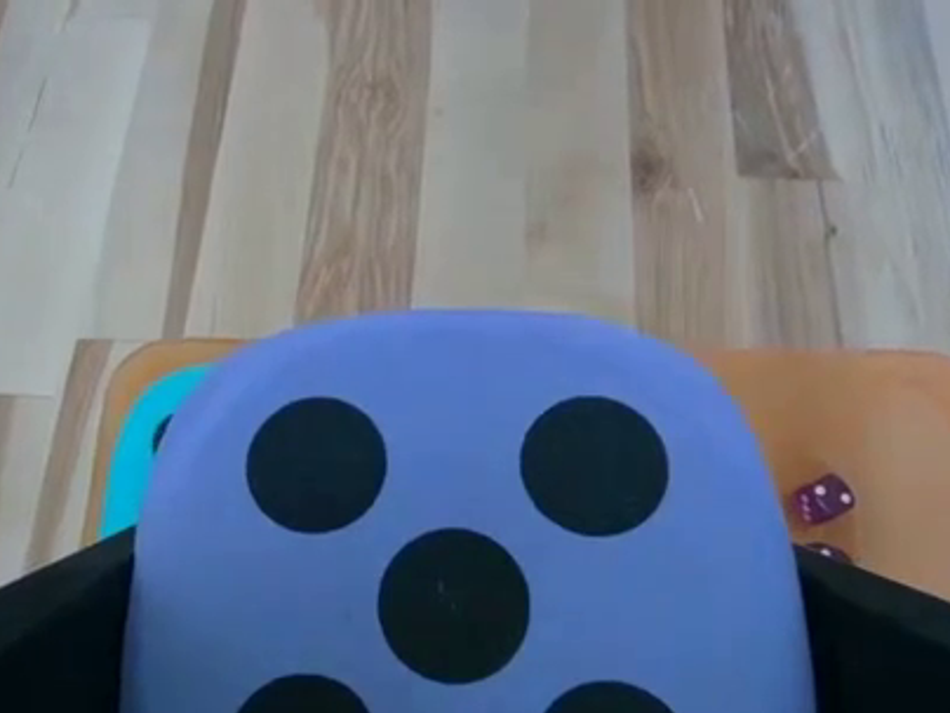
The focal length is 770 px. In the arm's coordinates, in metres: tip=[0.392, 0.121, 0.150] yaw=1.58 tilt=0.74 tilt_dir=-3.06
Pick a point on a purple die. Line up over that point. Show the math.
Purple die: at (464, 643)
Where the gripper would land: (450, 556)
Offset right in the picture ≈ 0.001 m
Offset up in the picture ≈ -0.015 m
Picture right, in the arm's axes = (cos(yaw), sin(yaw)) = (cos(1.58), sin(1.58)) = (-0.009, 1.000)
Picture up, in the arm's axes = (-sin(yaw), cos(yaw)) = (-1.000, -0.009)
Move = offset right × picture right + offset up × picture up = 0.001 × (-0.009, 1.000) + (-0.015) × (-1.000, -0.009) = (0.015, 0.001) m
Goal = tip + move = (0.392, 0.121) + (0.015, 0.001) = (0.407, 0.122) m
Length of the move = √(0.015² + 0.001²) = 0.015 m
Lined up to begin with (within 0.02 m)? 0.015 < 0.02, so yes
